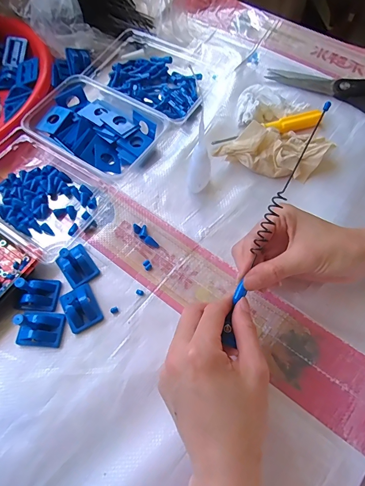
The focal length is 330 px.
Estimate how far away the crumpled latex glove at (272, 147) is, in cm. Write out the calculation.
Edge pixels: (212, 154), (333, 144)
True span ≈ 14.6 cm
Apparent span = √((333 - 212)² + (154 - 144)²) = 121 px
Distance = focal length · true span / apparent span = 330 · 14.6 / 121 = 39.8 cm
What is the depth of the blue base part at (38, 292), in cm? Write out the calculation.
Edge pixels: (14, 285), (61, 285)
True span ≈ 4.8 cm
Apparent span = 61 - 14 = 47 px
Distance = focal length · true span / apparent span = 330 · 4.8 / 47 = 33.7 cm
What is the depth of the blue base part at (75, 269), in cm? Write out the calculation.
Edge pixels: (65, 248), (87, 282)
True span ≈ 4.4 cm
Apparent span = √((87 - 65)² + (282 - 248)²) = 40 px
Distance = focal length · true span / apparent span = 330 · 4.4 / 40 = 36.3 cm
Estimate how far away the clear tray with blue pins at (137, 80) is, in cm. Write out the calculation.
Edge pixels: (100, 53), (201, 104)
True span ≈ 16.0 cm
Apparent span = √((201 - 100)² + (104 - 53)²) = 113 px
Distance = focal length · true span / apparent span = 330 · 16.0 / 113 = 46.7 cm
